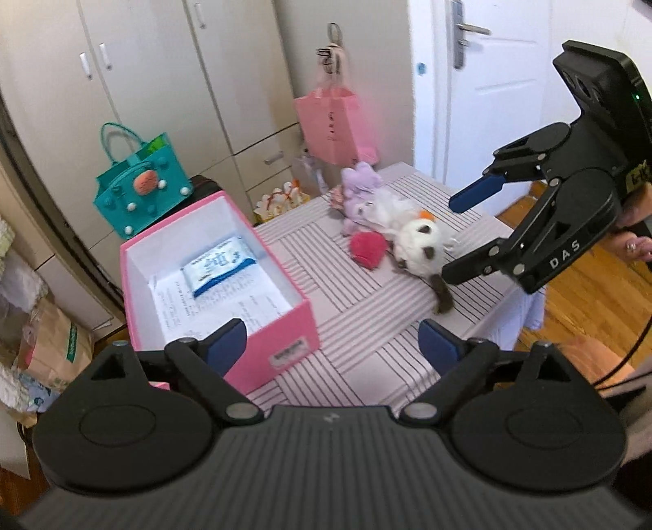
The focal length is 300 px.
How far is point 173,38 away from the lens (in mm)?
751

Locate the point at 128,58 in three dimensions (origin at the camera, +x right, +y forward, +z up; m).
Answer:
(-0.660, 0.686, 0.633)

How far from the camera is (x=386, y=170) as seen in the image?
0.670 m

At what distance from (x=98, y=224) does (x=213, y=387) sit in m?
1.173

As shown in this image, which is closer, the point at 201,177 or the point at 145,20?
the point at 145,20

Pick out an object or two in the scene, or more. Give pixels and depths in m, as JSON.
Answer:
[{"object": "pink box", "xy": [294, 347], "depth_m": 0.343}, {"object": "soft toys", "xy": [391, 228], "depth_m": 0.466}]

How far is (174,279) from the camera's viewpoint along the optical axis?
506mm

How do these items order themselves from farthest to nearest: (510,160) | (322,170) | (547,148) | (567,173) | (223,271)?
(322,170) → (223,271) → (510,160) → (547,148) → (567,173)

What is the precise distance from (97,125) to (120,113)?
3.59 inches

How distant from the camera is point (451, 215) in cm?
53.8

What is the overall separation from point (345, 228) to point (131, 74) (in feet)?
2.963

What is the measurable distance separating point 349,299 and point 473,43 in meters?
0.870

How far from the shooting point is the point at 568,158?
0.507 ft

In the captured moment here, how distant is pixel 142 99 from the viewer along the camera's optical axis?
0.800 metres

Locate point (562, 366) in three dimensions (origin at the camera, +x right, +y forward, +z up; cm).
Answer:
(6.8, 6.4, -3.3)

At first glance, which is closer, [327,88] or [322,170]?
[327,88]

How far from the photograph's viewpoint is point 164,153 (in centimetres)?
79.6

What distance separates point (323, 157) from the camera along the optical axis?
1.141 meters
